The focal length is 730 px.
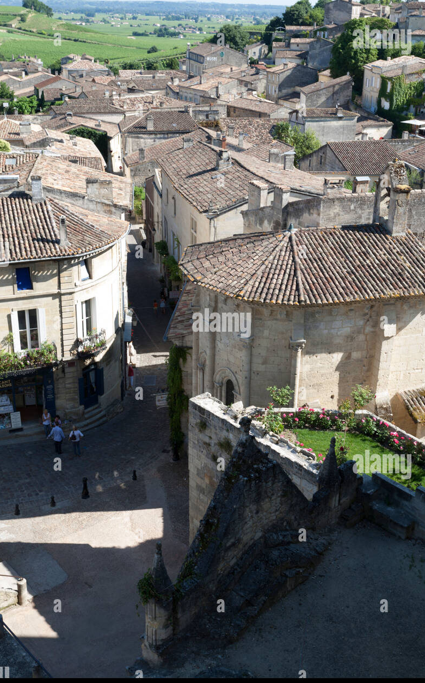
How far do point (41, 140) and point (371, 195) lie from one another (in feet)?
134

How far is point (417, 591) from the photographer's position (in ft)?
51.4

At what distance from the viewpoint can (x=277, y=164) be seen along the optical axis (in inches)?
1916

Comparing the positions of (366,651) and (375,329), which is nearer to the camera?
(366,651)

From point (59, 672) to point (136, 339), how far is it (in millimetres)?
25550

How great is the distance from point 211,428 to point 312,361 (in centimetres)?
504

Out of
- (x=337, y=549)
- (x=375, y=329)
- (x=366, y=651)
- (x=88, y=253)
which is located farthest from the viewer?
(x=88, y=253)

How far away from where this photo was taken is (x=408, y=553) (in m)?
16.9

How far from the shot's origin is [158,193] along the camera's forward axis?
2210 inches

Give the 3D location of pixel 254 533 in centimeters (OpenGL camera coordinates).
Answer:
(91, -413, -1575)

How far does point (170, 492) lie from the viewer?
28.7 m

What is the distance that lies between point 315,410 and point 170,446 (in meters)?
10.5

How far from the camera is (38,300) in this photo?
3056 cm

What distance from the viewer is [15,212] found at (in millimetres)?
31959

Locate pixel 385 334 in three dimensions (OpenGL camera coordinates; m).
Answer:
(5.85, 0.23, -24.76)

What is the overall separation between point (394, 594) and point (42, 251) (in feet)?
65.3

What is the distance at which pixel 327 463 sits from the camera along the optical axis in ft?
56.8

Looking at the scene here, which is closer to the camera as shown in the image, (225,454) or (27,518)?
(225,454)

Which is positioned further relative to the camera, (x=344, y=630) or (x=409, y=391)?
(x=409, y=391)

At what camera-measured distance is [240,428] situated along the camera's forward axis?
19.6 m

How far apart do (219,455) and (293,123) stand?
60799 mm

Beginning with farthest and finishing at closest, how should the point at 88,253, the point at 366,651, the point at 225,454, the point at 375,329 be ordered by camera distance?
the point at 88,253
the point at 375,329
the point at 225,454
the point at 366,651

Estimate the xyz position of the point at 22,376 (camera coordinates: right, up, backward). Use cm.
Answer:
(-813, -148, -3143)
